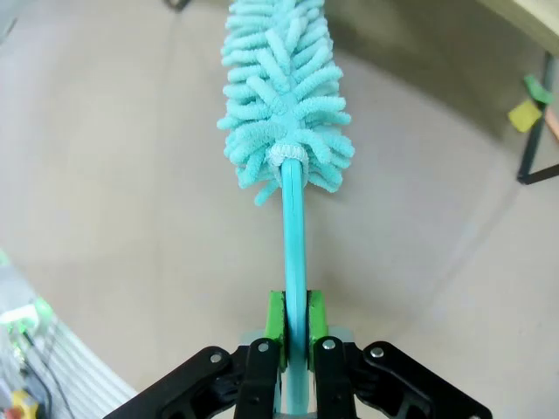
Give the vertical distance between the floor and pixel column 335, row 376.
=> About 173mm
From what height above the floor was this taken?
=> About 263mm
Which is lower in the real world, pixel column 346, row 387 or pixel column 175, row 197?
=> Pixel column 175, row 197
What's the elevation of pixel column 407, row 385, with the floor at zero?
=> About 173mm
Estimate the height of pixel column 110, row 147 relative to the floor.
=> About 0mm
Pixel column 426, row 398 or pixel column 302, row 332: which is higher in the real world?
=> Pixel column 426, row 398
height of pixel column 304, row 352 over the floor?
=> About 134mm
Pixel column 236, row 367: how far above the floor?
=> About 167mm
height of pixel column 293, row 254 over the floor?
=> About 131mm
